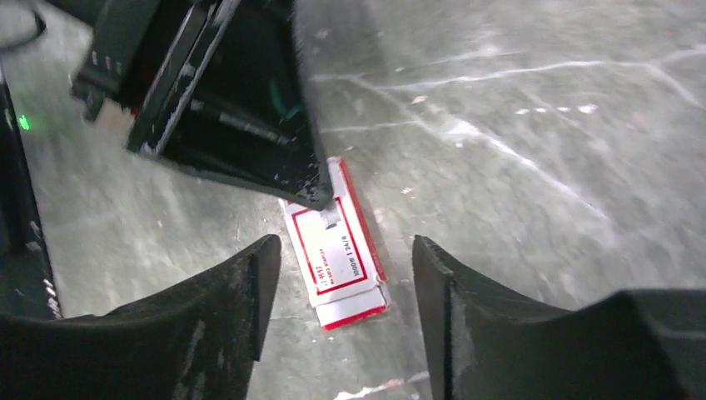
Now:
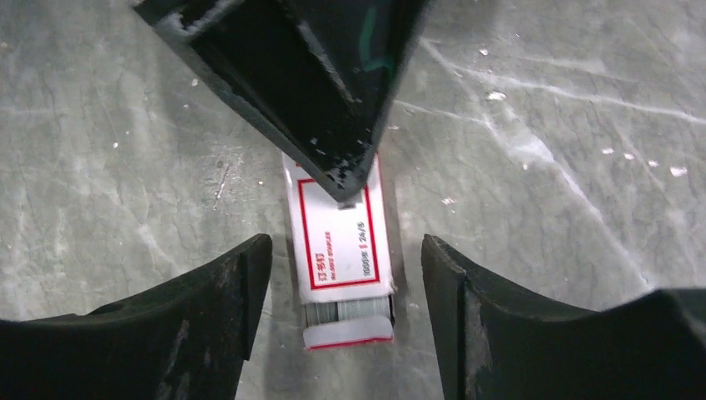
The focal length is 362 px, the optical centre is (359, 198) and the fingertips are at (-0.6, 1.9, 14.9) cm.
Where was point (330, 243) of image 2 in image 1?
[325, 256]
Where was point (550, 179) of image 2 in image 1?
[482, 148]
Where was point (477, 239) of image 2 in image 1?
[438, 213]
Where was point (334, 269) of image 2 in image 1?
[331, 276]
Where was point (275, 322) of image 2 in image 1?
[304, 323]
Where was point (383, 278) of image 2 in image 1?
[370, 275]
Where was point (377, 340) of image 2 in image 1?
[375, 313]
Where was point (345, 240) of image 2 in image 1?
[335, 252]
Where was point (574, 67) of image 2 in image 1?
[472, 56]
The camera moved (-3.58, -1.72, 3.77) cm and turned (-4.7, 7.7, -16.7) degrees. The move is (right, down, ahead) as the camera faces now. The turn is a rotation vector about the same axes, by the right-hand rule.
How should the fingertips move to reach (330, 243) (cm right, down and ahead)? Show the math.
Match in image 1: (325, 256)
Lens distortion: small
With the camera's turn undone = (325, 256) rotated by (4.7, -7.7, 16.7) degrees = (265, 208)
Parallax in x = 265 - 330 = -65 px
Pixels from centre = 265 - 359 = -94 px
Depth = (focal length * move right - pixels from centre * move ahead) / parallax = (362 * (-3.58) - (-94) * 3.77) / (-65) = (-1295.96 - (-354.38)) / (-65) = -941.58 / (-65) = 14.5 cm
Right of the camera = (x - centre x) * depth / focal length = (330 - 359) * 14.5 / 362 = -1.2 cm
Down from the camera = (y - centre y) * depth / focal length = (243 - 198) * 14.5 / 362 = 1.8 cm
From the fingertips = (right, down, depth) - fingertips = (-1.2, 1.8, 14.5) - (-0.6, 1.9, 14.9) = (-0.6, -0.1, -0.4) cm
Would the fingertips close on that exact spot? yes
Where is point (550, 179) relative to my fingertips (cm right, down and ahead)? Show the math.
Match in image 1: (482, 148)
Lens distortion: small
With the camera's turn undone = (482, 148) rotated by (4.7, -7.7, 16.7) degrees = (444, 150)
Parallax in x = 444 - 550 = -106 px
Pixels from centre = 444 - 359 = 85 px
Depth = (focal length * move right - pixels from centre * move ahead) / parallax = (362 * (-3.58) - 85 * 3.77) / (-106) = (-1295.96 - 320.45) / (-106) = -1616.41 / (-106) = 15.2 cm
Right of the camera = (x - centre x) * depth / focal length = (550 - 359) * 15.2 / 362 = 8.0 cm
Down from the camera = (y - centre y) * depth / focal length = (179 - 198) * 15.2 / 362 = -0.8 cm
From the fingertips = (right, down, depth) - fingertips = (8.0, -0.8, 15.2) - (-0.6, 1.9, 14.9) = (8.6, -2.7, 0.3) cm
Would the fingertips close on that exact spot? no
